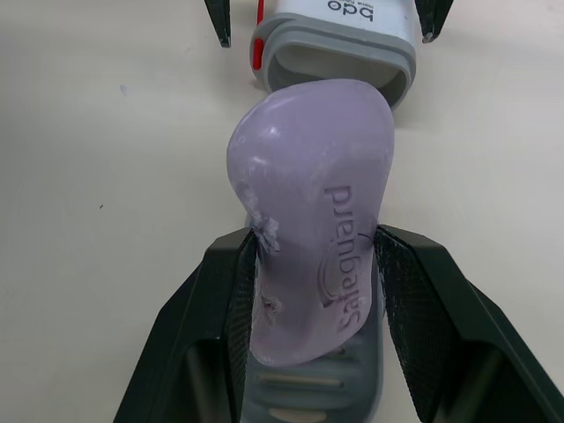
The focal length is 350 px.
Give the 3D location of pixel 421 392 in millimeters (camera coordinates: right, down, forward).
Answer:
(28, 37, 70)

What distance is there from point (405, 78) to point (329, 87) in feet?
0.287

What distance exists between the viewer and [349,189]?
0.087m

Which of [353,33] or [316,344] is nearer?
[316,344]

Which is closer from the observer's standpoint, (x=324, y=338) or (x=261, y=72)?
(x=324, y=338)

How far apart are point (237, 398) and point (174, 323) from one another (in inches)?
0.84

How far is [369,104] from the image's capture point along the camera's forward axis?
0.301ft

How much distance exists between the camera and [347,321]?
0.352 feet

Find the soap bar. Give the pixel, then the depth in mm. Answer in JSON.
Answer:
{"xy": [313, 256], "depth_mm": 87}

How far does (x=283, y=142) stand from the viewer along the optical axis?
0.271 ft

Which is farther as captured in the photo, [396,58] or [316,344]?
[396,58]

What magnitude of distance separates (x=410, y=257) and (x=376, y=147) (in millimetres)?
31

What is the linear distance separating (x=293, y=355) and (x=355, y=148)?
63mm

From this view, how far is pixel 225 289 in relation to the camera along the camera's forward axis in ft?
0.215

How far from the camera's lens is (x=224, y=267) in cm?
7.0

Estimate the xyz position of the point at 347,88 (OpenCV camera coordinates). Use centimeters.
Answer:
(1.7, -3.3, 9.2)

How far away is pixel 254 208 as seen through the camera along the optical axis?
0.284 ft

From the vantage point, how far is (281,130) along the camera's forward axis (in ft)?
0.275
